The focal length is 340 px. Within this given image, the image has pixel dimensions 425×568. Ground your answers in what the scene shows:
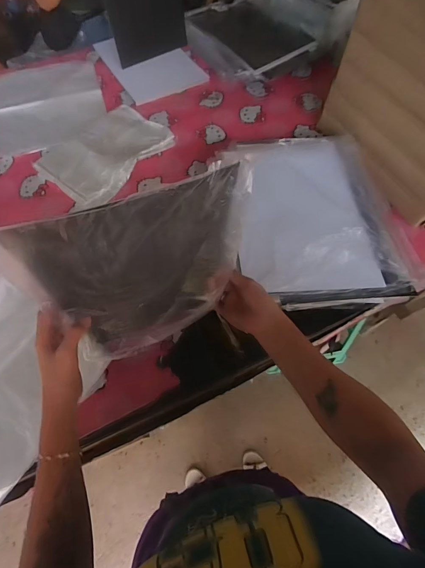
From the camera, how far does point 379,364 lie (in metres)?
1.632

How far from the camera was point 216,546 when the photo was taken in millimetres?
285

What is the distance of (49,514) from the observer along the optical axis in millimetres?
380

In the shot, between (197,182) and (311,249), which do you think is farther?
(311,249)

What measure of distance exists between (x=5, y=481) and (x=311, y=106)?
1.184 metres

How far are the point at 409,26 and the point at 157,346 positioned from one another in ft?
2.450

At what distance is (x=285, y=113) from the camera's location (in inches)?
39.84

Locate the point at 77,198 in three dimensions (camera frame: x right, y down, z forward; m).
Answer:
(-0.345, -0.217, 0.834)

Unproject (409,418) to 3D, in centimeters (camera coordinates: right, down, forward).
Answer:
(85.9, 58.6, 157.2)

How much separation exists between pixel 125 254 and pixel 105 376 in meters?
0.309

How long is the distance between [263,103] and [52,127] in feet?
2.104

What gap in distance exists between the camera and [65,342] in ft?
1.414

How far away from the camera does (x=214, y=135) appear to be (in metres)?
0.961

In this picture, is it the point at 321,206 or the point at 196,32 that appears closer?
the point at 321,206

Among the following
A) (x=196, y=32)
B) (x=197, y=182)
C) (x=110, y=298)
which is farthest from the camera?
(x=196, y=32)

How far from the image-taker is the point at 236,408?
1484 millimetres

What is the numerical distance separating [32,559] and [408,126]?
3.071 ft

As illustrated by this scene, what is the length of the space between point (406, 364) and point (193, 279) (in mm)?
1528

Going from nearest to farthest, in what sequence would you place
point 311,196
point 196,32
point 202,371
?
point 202,371 < point 311,196 < point 196,32

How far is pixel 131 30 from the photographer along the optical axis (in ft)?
3.519

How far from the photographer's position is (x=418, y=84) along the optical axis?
2.196 feet

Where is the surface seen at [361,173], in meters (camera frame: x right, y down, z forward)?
(0.346, -0.259, 0.817)

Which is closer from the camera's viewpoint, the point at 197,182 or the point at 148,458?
the point at 197,182
